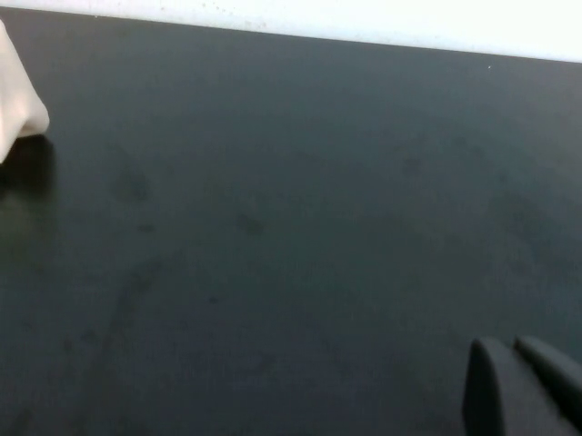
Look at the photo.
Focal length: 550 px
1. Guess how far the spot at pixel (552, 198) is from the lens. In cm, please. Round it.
Approximately 39 cm.
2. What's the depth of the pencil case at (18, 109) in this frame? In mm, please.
Approximately 345 mm.
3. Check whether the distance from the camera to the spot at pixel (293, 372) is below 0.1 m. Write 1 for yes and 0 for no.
0
